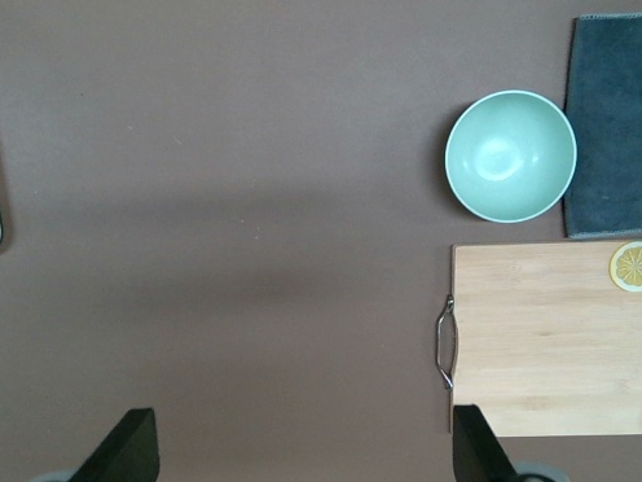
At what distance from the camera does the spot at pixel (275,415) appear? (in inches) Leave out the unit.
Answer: 24.5
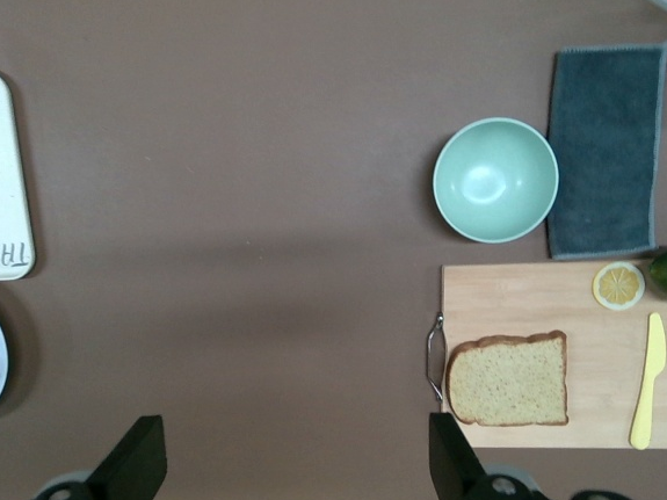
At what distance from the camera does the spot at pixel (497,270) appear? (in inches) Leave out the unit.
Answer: 21.4
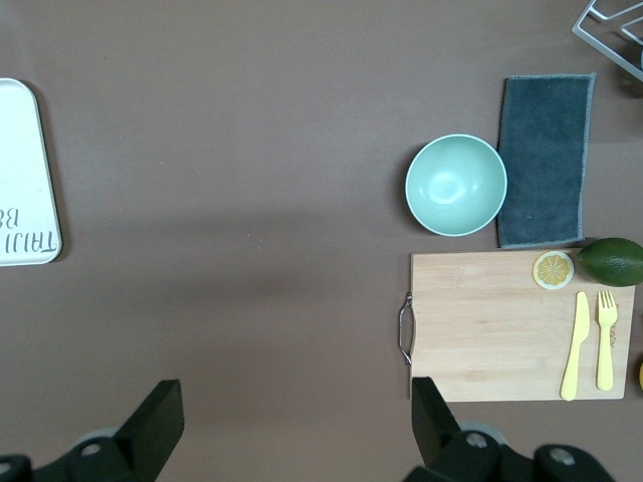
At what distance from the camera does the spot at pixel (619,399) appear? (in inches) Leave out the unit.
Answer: 23.7
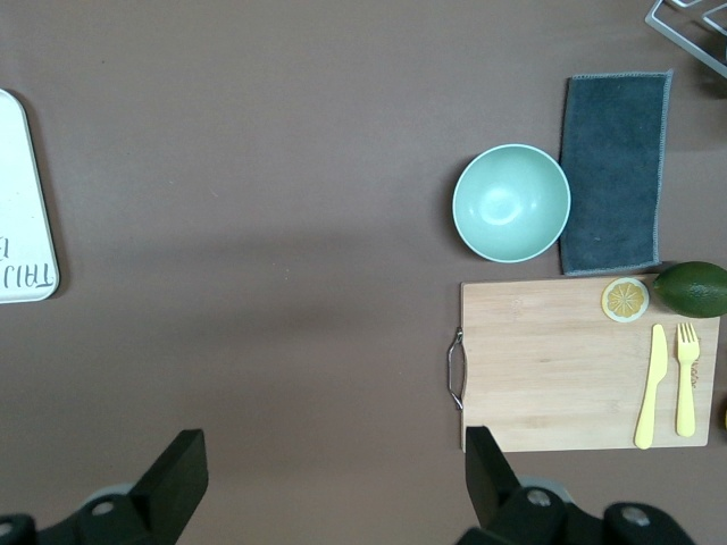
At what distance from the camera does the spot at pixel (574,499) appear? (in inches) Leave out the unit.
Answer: 24.2
